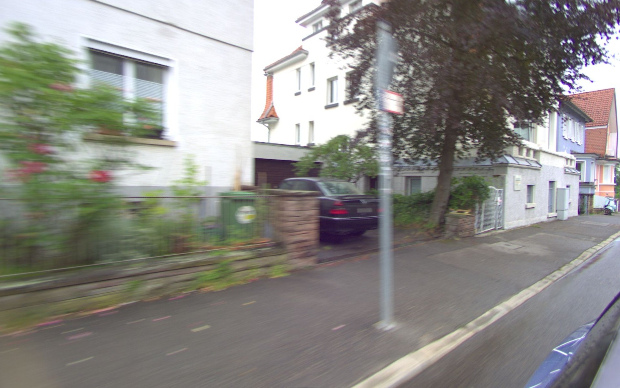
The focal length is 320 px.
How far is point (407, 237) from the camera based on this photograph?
26.3 feet

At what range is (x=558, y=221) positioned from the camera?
1323cm

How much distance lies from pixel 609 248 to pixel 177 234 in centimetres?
1062

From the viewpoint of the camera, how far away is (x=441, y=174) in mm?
8808

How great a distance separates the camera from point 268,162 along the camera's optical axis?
11600 mm

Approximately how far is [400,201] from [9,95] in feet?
31.2

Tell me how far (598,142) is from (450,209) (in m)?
35.0

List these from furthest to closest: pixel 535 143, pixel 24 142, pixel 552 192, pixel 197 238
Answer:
1. pixel 552 192
2. pixel 535 143
3. pixel 197 238
4. pixel 24 142

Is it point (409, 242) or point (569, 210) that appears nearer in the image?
point (409, 242)

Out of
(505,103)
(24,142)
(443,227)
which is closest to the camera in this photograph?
(24,142)

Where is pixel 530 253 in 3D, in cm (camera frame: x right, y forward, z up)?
(493, 703, -133)

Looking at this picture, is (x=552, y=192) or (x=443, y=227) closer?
(x=443, y=227)

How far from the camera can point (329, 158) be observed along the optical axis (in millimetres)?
11970

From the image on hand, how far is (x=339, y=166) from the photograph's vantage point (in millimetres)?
10300

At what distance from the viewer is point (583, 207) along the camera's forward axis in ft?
67.7

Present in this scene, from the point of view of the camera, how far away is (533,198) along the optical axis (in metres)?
12.5

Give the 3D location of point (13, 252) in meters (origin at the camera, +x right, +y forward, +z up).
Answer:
(-3.26, 3.58, -0.66)

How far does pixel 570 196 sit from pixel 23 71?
738 inches

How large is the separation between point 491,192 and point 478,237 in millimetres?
1910

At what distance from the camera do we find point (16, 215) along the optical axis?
386cm

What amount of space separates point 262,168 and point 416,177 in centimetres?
653

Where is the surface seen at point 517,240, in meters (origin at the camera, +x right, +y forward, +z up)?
(5.55, 8.42, -1.27)

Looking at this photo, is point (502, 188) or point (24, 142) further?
point (502, 188)
